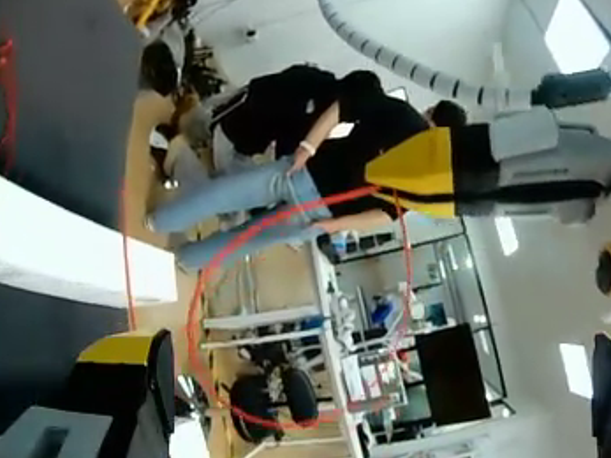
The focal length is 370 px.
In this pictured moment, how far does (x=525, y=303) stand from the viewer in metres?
3.95

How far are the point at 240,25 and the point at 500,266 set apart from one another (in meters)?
4.42

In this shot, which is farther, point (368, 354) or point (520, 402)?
point (520, 402)

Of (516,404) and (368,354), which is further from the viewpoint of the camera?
(516,404)

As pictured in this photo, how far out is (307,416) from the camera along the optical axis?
166.7 cm

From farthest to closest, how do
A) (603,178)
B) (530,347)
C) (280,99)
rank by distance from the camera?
1. (530,347)
2. (280,99)
3. (603,178)

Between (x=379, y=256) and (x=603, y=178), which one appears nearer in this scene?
(x=603, y=178)

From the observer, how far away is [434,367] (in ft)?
6.57

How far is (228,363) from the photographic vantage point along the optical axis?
2205 mm

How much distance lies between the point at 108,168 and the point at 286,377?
147.0 cm

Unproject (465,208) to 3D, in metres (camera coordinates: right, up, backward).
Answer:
(0.086, 0.010, -0.187)

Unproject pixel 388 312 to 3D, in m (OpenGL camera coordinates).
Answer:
(0.769, -0.819, -3.468)

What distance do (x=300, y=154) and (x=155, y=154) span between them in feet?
2.96

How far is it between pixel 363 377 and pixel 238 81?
8.524 feet

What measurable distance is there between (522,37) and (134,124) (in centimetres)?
301.6

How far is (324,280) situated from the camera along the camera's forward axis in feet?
6.36

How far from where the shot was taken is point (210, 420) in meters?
1.79

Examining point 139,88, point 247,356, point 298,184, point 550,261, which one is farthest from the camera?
point 550,261

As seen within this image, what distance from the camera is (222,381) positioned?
2082 millimetres

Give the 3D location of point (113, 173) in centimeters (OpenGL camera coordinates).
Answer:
(-30.1, 7.3, -51.6)

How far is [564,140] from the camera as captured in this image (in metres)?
0.13

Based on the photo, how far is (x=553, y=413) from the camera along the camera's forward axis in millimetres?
3422

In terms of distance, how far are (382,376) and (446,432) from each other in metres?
3.13
